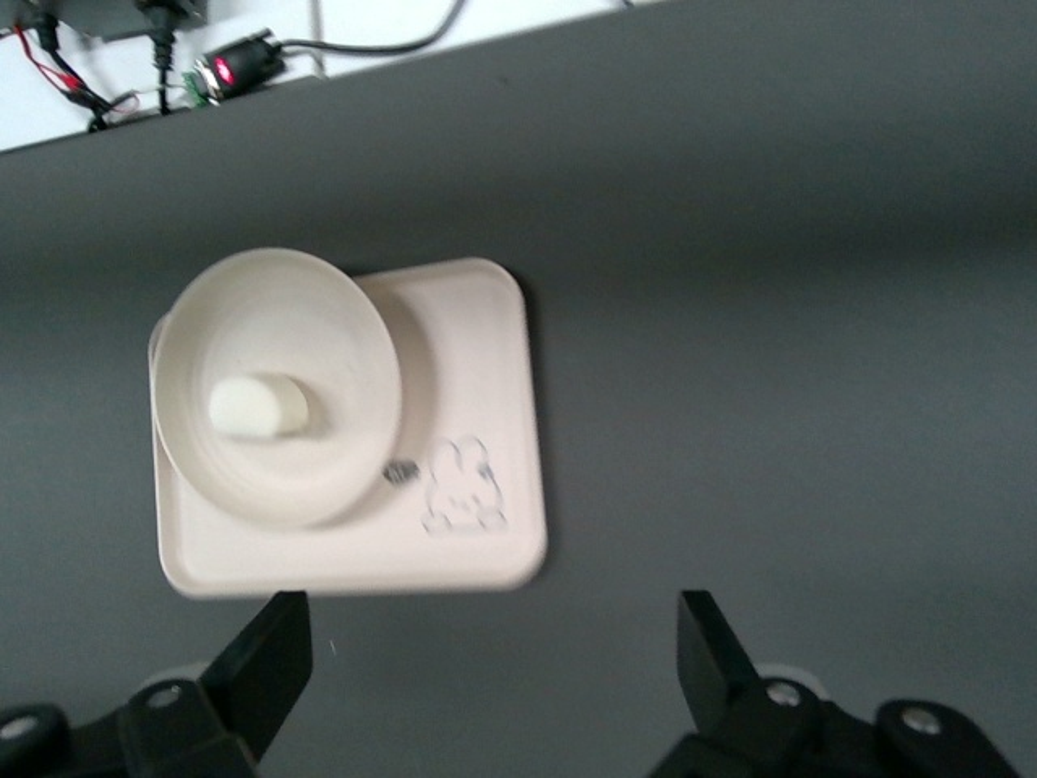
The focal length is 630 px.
The breadth of the bun is about 4.3 centimeters.
The camera is separated from the bun by 42.7 centimeters.
Measured from the camera, the plate is 46.4 centimeters away.
The range from the camera to the tray is 43.8 centimeters.
